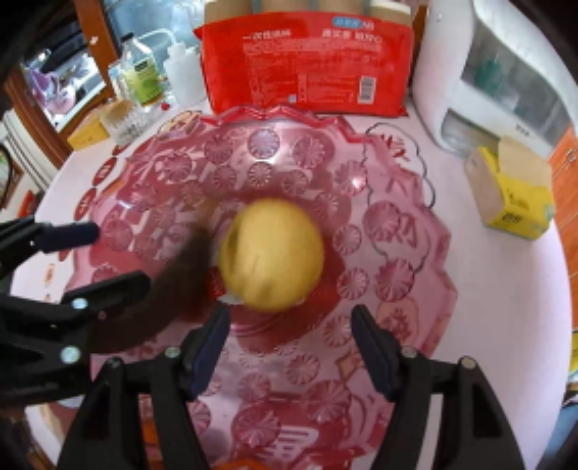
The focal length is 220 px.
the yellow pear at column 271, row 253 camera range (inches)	4
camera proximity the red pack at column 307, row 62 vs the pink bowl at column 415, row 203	pink bowl
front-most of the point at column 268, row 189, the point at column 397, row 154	point at column 268, row 189
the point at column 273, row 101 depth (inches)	9
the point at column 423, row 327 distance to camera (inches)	4
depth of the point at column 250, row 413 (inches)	5
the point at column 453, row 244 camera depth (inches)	7
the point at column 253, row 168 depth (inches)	8
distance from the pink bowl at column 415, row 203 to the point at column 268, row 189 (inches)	5
